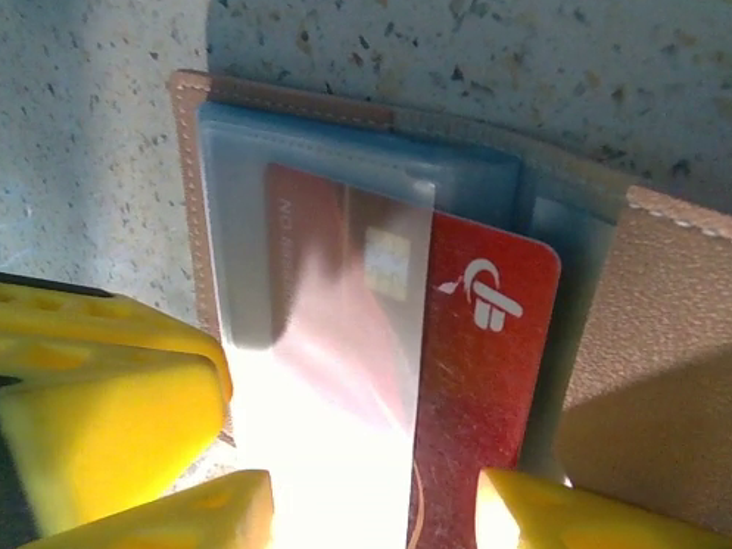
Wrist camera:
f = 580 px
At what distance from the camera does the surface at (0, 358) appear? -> The surface at (0, 358) sits about 3.7 in away.
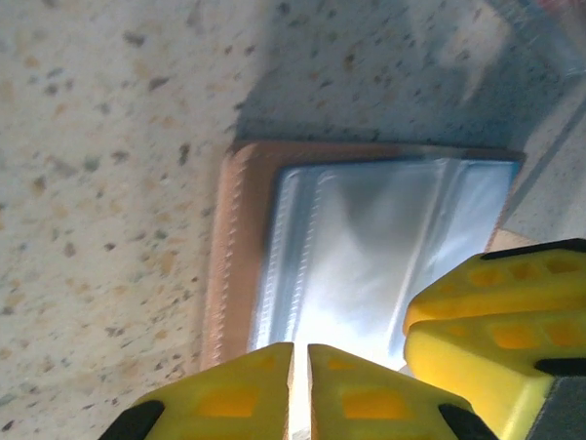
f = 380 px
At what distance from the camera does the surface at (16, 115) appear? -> The surface at (16, 115) sits about 2.2 in away.
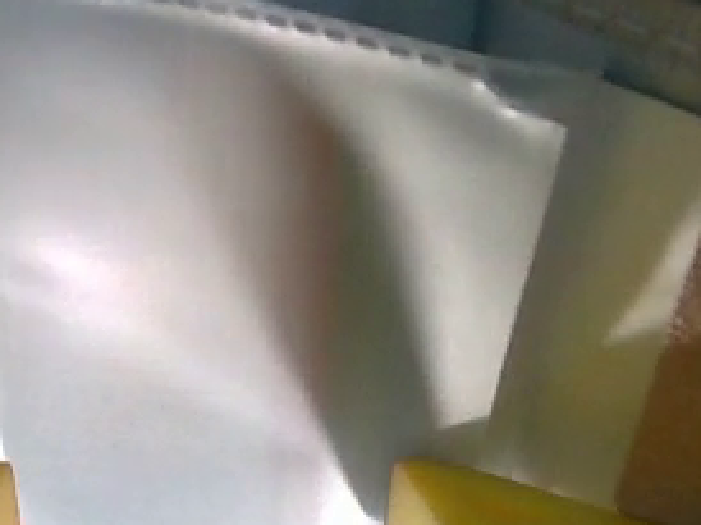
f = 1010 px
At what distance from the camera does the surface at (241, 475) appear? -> The surface at (241, 475) sits about 4.3 in away.
